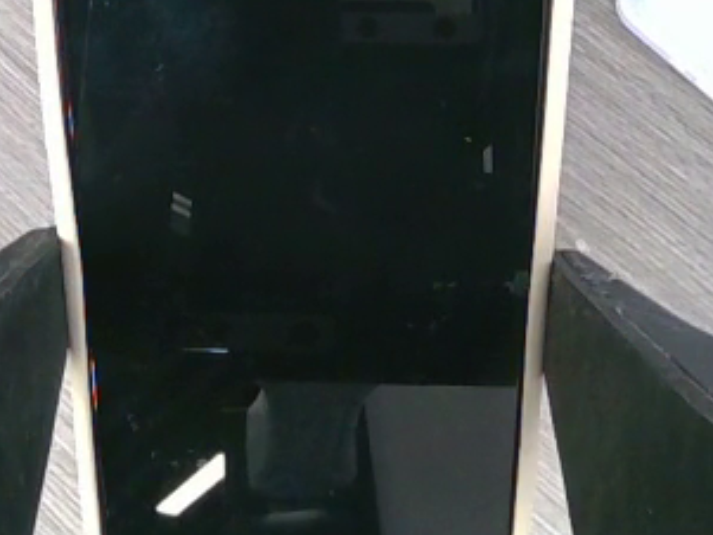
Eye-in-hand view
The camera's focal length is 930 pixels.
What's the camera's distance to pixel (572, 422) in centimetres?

~13.2 centimeters

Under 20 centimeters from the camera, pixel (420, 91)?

yes

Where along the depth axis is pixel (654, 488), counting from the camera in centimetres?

~10.0 centimeters

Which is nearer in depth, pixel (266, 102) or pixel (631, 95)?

pixel (266, 102)

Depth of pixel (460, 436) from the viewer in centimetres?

~15.1 centimeters

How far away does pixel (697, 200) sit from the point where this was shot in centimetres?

~33.8 centimeters

